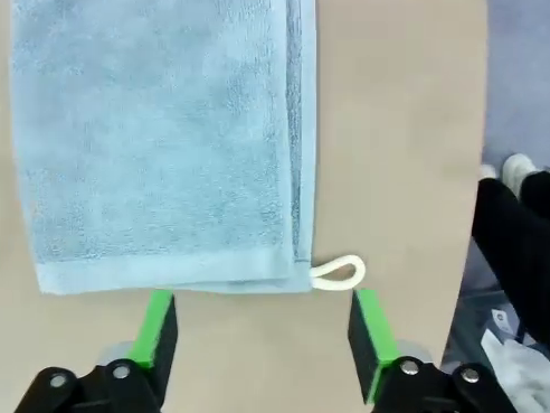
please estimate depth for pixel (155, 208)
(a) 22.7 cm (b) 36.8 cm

a

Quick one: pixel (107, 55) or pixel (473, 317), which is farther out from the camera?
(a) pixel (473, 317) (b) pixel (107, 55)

a

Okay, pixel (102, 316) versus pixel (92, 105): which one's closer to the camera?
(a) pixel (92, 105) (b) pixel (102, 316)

a

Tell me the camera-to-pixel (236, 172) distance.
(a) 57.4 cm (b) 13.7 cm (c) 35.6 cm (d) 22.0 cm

d

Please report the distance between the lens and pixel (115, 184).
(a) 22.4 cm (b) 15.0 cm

a

